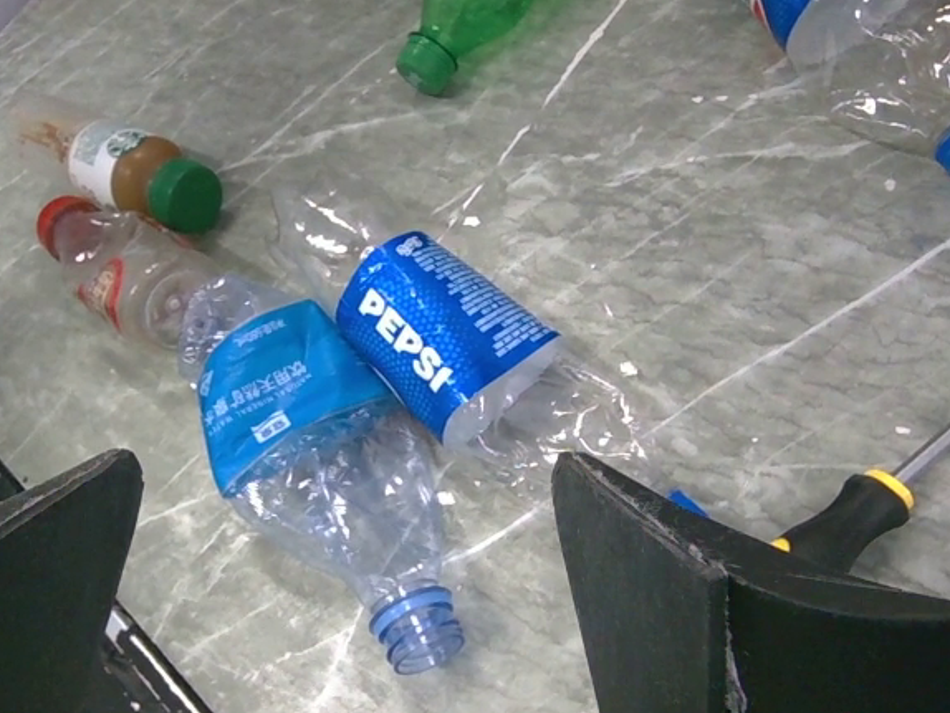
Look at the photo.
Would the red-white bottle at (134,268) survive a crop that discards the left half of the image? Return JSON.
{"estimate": "no"}
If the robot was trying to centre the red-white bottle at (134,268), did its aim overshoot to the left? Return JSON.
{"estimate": "no"}
